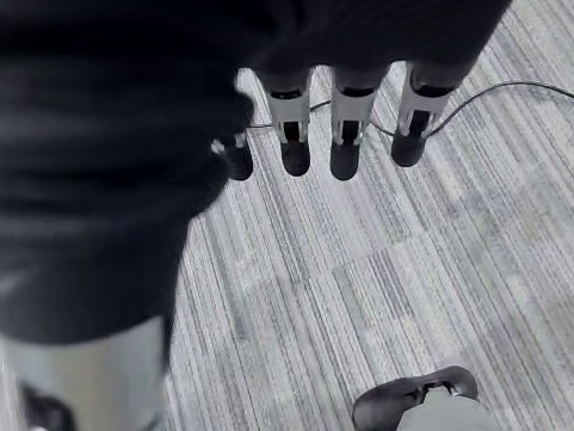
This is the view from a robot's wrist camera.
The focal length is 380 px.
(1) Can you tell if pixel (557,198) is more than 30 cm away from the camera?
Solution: Yes
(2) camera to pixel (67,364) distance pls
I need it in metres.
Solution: I'd say 0.115 m.
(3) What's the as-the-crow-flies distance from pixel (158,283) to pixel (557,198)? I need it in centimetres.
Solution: Somewhere around 71.3 cm.
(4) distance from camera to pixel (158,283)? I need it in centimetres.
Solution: It's about 9.6 cm away.
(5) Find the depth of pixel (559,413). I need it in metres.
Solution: That's 0.533 m.
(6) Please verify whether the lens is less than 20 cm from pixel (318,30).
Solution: Yes
